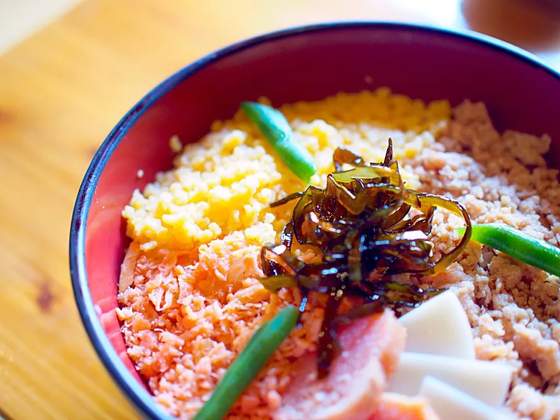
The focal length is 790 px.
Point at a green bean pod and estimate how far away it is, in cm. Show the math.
Pixel: (281, 139)
Endpoints: (251, 102), (312, 175)
Size in the image = √((312 − 251)² + (175 − 102)²) = 95 px
Physical size ≈ 2.3 cm
Distance = focal length × physical size ÷ size in the image = 790 × 2.3 ÷ 95 = 19.1 cm
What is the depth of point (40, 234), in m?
0.201
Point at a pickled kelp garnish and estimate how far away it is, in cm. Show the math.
Pixel: (359, 244)
Endpoints: (301, 305), (415, 191)
Size in the image = √((415 − 301)² + (305 − 191)²) = 161 px
Physical size ≈ 3.3 cm
Distance = focal length × physical size ÷ size in the image = 790 × 3.3 ÷ 161 = 16.2 cm
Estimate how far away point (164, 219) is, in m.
0.175
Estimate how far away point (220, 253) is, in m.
0.171
